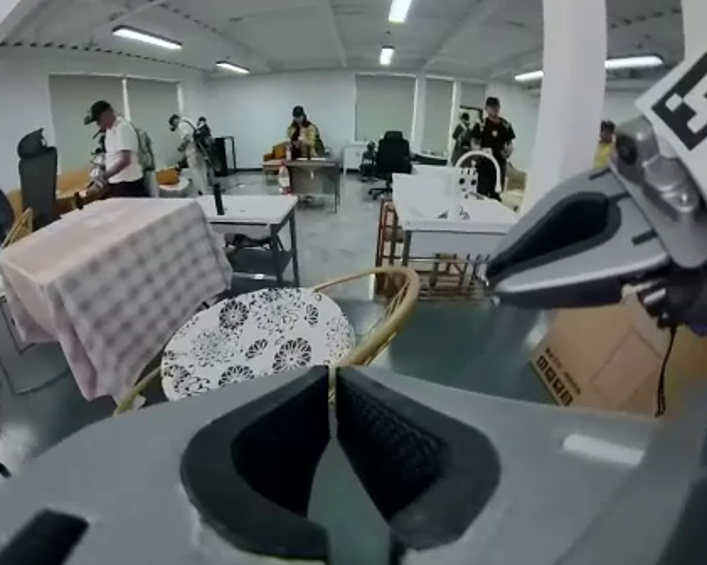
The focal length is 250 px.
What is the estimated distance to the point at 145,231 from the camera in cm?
63.3

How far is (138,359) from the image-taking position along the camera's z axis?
66.0 cm

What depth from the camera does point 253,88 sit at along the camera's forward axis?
14.926ft

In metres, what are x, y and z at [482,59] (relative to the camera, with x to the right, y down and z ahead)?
(2.820, -4.516, 3.794)

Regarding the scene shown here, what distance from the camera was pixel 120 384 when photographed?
1.888 feet

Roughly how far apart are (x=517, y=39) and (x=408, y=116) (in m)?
2.869

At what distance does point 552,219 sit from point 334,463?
0.917 m

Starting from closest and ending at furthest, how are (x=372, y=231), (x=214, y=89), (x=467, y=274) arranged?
(x=467, y=274) → (x=372, y=231) → (x=214, y=89)

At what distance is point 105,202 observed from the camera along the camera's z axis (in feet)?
2.837

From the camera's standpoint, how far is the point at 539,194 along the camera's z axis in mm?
1105

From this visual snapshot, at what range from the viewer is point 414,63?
4363 millimetres

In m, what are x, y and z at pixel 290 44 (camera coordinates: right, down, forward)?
(-1.118, -4.377, 3.371)

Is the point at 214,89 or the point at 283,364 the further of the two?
the point at 214,89

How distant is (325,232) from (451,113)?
15.771 feet

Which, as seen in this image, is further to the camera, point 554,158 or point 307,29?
point 307,29

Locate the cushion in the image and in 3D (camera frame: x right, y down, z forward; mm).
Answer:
(255, 338), at (-231, 139, 578)

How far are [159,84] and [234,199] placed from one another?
5.075 metres

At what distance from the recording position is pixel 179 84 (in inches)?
152.42
